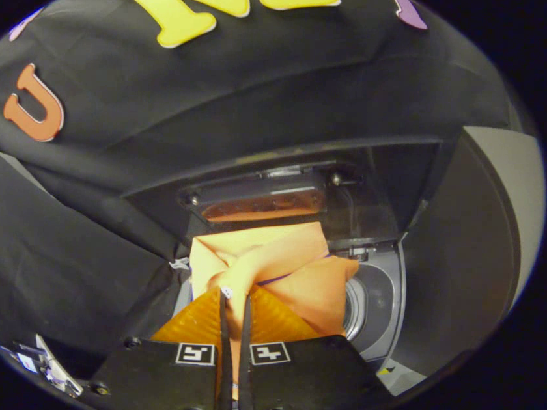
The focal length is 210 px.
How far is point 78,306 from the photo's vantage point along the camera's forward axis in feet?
1.642

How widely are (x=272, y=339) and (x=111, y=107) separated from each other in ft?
1.849

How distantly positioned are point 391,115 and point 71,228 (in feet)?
3.803

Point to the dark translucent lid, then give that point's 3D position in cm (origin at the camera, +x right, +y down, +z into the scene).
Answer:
[271, 191], at (-0.2, -1.4, 18.6)

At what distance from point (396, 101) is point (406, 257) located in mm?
411

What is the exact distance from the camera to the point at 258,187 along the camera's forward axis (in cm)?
18.9

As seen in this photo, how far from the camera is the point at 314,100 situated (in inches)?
15.67

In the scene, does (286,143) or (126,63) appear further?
(286,143)

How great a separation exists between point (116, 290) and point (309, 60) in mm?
1273

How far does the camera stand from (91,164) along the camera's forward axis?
1.513 feet

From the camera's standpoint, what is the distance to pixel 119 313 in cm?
74.6

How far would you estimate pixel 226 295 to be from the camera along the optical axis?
0.411 feet

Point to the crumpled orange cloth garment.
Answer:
(271, 262)

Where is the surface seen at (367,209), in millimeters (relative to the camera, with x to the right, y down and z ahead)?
(105, 5, 215)

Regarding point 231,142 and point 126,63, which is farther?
point 231,142

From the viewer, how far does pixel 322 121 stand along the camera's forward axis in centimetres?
44.5

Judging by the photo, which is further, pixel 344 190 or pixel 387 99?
pixel 387 99

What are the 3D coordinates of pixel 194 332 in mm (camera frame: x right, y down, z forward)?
(-35, 73, 79)

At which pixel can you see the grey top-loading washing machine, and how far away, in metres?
[380,304], 0.255 metres

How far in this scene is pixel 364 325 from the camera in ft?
0.812
